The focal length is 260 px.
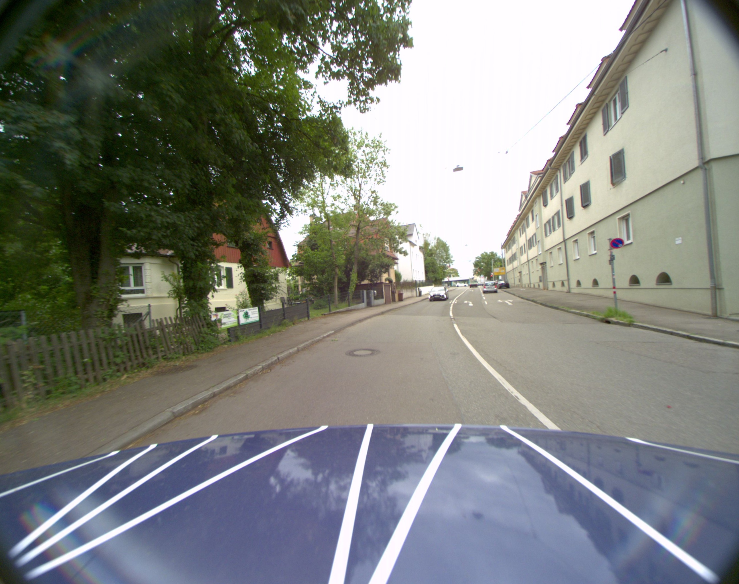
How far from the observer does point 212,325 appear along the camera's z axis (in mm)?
7172

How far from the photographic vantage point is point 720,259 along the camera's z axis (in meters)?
7.80

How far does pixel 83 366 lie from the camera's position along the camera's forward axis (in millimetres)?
4196

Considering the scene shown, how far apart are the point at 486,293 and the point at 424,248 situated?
24026mm

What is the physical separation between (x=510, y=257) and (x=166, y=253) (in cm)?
6080

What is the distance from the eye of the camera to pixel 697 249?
338 inches

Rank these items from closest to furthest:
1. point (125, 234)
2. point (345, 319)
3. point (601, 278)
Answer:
point (125, 234) → point (345, 319) → point (601, 278)

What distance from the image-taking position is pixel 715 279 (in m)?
7.96

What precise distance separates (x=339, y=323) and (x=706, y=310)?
1282 centimetres

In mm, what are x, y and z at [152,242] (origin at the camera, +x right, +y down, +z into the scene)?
(-3955, -940, 4687)

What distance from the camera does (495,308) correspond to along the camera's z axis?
17119mm

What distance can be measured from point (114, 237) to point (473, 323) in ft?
38.1

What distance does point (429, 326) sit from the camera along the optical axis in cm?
1122

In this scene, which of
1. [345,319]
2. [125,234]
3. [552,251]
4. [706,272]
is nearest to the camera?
[125,234]

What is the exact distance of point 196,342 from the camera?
21.4ft

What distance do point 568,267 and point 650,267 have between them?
35.0ft

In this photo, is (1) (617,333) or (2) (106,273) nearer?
(2) (106,273)

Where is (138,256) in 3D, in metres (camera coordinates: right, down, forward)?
(-4.57, -0.75, 5.11)

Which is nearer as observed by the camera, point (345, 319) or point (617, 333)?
point (617, 333)

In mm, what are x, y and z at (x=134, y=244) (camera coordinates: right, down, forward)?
(-4106, -867, 4507)

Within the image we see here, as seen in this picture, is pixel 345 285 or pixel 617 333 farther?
pixel 345 285

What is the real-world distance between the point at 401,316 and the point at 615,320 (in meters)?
9.31

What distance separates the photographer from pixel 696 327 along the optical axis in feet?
25.6
